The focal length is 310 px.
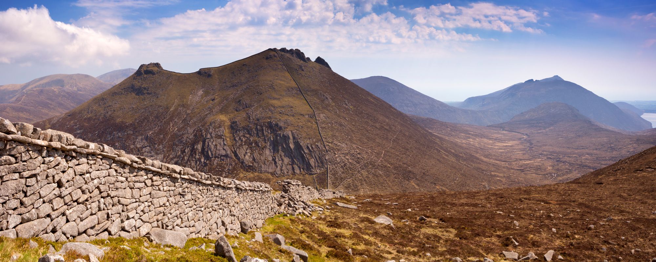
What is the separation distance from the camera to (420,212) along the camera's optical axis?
34.4 meters

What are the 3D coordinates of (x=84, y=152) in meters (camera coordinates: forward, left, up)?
(9.17, 7.33, -0.66)

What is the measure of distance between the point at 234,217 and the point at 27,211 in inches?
452

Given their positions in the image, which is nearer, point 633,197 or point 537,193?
point 633,197

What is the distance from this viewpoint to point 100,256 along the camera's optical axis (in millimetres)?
8133

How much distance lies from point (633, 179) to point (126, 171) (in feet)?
173

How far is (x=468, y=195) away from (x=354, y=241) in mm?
32720

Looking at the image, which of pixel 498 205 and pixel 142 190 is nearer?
pixel 142 190

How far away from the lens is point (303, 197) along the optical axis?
37469 millimetres

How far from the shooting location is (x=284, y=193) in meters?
29.5

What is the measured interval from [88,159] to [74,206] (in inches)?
55.4

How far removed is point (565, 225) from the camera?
2500cm

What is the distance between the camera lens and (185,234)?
13.2m

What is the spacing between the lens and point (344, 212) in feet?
109

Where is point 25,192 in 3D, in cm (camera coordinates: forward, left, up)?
(765, 760, -155)

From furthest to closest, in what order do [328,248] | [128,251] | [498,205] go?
[498,205]
[328,248]
[128,251]

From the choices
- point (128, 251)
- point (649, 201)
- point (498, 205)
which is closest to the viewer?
point (128, 251)

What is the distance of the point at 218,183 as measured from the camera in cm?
1705

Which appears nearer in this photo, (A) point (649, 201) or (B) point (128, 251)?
(B) point (128, 251)

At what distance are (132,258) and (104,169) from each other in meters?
3.09

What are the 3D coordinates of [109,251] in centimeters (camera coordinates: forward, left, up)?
(873, 626, -345)

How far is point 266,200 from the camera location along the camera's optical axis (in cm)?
2409

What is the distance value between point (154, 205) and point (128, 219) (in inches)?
53.4
